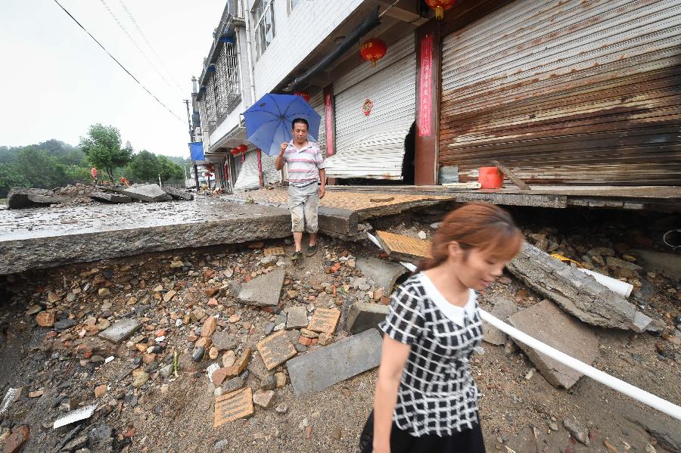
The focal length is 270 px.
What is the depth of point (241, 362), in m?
2.297
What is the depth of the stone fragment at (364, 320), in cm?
249.2
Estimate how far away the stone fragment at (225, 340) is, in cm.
251.6
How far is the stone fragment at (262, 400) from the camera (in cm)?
207.2
